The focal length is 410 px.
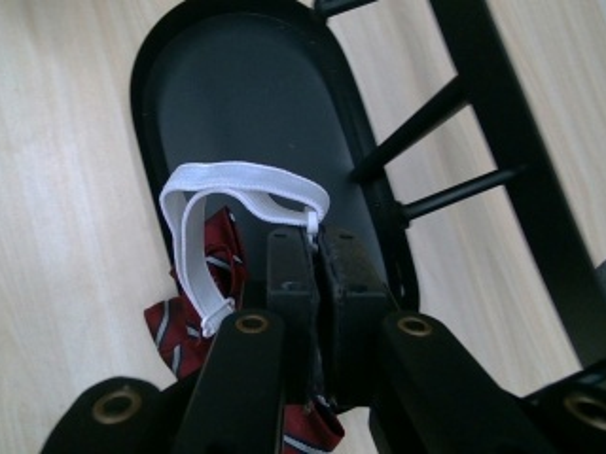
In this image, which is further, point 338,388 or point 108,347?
point 108,347

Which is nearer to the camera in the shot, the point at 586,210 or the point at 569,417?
the point at 569,417

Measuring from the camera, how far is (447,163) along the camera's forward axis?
1.075 ft

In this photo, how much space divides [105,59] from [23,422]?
26.5 centimetres

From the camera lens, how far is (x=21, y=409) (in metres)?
0.26

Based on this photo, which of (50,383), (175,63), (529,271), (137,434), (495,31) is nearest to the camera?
(137,434)

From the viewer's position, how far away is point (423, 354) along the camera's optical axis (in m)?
0.06

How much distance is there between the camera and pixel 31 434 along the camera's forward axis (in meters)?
0.26

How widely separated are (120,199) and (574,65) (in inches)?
14.74

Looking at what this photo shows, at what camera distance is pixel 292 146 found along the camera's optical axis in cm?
30.8

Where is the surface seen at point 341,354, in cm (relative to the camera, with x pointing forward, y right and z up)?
(7.8, 0.7, -2.4)

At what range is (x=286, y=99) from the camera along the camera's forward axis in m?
0.31

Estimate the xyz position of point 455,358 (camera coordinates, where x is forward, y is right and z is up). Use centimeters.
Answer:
(6.3, 2.2, -2.0)

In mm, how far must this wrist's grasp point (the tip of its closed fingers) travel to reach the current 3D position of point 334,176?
204

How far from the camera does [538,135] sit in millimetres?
120

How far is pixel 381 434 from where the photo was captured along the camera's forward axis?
0.238ft

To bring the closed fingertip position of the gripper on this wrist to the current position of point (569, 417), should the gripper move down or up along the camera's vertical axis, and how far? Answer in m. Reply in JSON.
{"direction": "down", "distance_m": 0.018}

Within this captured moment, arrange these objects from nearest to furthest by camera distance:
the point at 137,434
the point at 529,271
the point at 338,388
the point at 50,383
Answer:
the point at 137,434
the point at 338,388
the point at 50,383
the point at 529,271

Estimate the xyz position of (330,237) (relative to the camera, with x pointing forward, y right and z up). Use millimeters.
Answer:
(103, 7, -3)

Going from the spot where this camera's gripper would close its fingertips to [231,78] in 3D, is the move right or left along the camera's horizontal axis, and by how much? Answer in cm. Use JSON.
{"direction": "left", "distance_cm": 5.3}

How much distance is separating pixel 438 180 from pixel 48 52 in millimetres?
310

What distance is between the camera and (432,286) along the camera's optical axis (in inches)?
12.44

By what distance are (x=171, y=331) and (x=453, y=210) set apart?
22.6 cm

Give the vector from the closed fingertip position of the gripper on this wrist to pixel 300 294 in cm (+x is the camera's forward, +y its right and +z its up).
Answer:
(-3.5, 0.0, -0.6)

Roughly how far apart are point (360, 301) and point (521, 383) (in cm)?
30.4

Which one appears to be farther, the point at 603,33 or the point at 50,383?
the point at 603,33

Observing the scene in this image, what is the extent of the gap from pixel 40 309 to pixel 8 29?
0.21 metres
